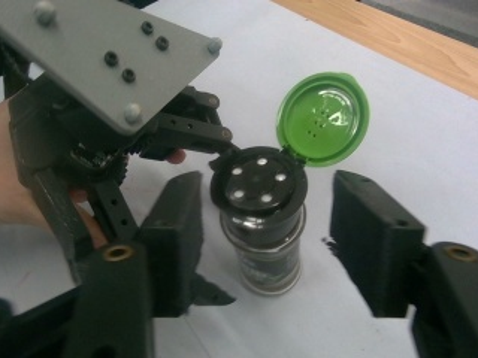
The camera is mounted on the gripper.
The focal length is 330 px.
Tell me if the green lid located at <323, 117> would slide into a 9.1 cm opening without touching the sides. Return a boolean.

true

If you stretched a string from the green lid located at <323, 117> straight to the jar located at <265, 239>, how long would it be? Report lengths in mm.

roughly 59 mm

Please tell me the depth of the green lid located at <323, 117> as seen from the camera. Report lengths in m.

roughly 0.142 m

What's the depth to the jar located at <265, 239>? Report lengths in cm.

roughly 14.1 cm

